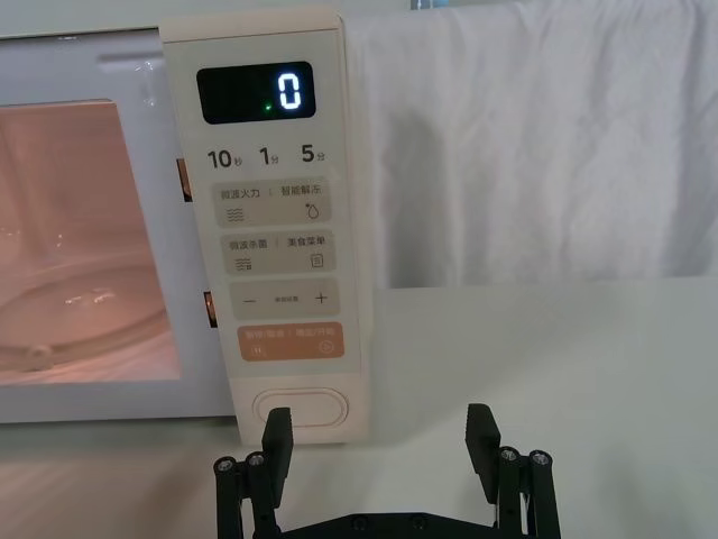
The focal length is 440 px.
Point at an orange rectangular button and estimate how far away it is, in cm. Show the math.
Position in the image: (318, 339)
Endpoints: (239, 343), (342, 339)
Apparent size = sqrt((342 - 239)^2 + (343 - 339)^2) = 103 px
True size: about 5.9 cm
Distance = focal length * true size / apparent size = 440 * 5.9 / 103 = 25.2 cm
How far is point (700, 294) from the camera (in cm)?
45.8
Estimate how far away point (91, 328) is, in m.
0.36
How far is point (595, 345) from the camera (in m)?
0.39
